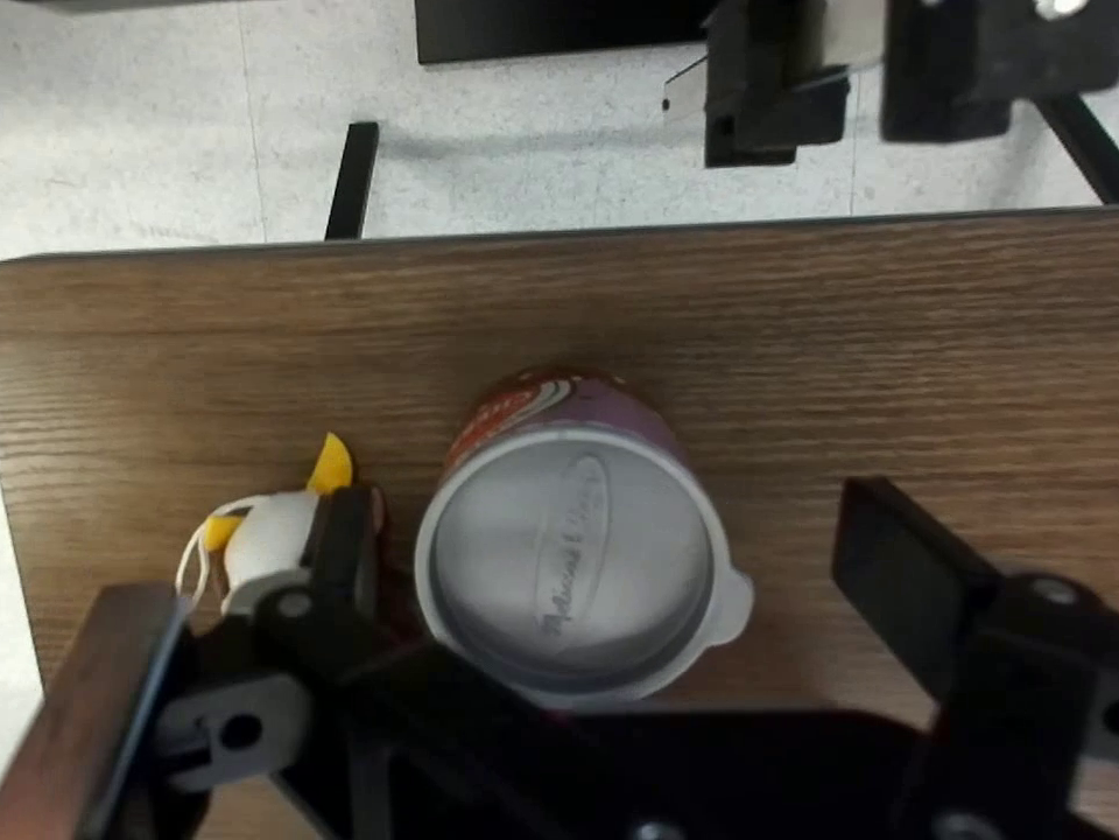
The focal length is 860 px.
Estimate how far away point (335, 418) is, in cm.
24.5
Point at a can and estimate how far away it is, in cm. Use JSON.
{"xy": [582, 585], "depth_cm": 17.7}
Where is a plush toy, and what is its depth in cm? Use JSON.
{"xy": [255, 529], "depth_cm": 23.3}
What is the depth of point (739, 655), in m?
0.255
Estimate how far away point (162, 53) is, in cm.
90.9
